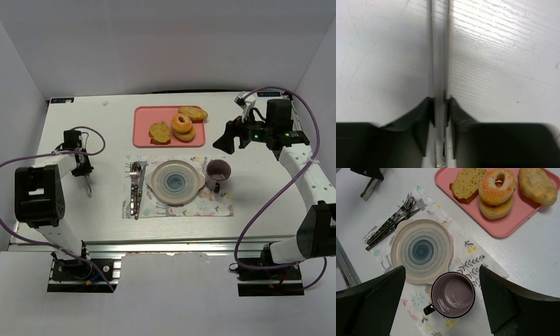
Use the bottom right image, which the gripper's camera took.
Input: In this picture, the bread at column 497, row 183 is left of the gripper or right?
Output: Right
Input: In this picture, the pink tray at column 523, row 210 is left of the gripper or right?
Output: Right
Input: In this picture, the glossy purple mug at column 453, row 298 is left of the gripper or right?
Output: Right
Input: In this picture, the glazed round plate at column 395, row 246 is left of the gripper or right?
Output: Left
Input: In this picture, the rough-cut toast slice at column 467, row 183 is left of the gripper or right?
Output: Right
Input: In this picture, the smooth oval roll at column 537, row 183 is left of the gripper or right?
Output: Right
